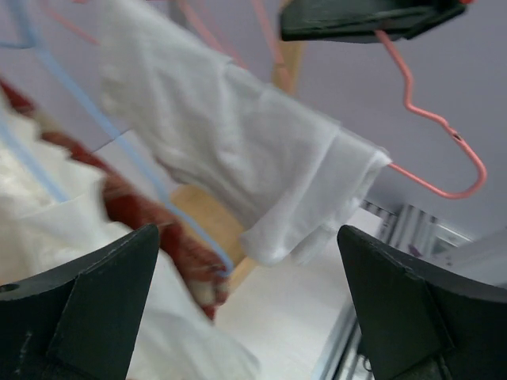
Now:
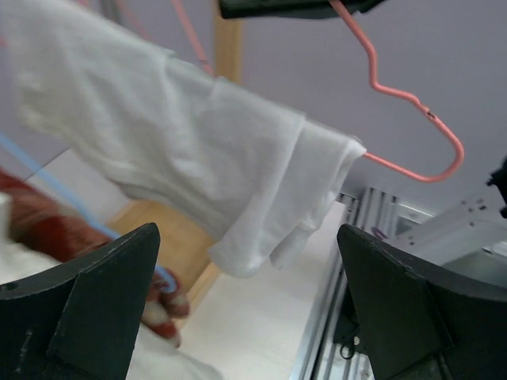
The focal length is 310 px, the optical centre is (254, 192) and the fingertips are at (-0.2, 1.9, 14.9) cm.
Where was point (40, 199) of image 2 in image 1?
[116, 178]
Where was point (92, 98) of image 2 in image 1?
[158, 92]
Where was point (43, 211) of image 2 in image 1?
[119, 189]
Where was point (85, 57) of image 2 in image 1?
[157, 58]
